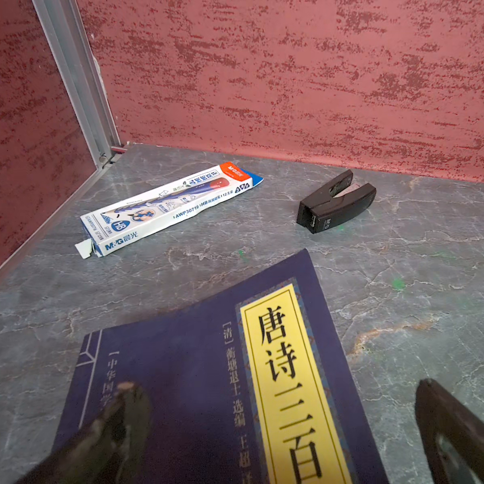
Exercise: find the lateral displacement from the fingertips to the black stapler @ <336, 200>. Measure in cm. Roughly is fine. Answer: Right by 6 centimeters
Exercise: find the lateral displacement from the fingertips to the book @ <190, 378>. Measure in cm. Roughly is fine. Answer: Left by 4 centimeters
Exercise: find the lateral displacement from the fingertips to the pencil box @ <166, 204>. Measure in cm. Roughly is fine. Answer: Left by 12 centimeters
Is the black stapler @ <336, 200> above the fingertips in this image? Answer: Yes
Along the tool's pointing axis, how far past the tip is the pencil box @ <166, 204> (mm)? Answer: 217 millimeters
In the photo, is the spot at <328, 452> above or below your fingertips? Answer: Below
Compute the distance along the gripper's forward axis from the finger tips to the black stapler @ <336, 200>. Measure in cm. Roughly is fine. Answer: 23 centimeters
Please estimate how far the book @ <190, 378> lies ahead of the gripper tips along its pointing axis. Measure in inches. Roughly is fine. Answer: 1 inch
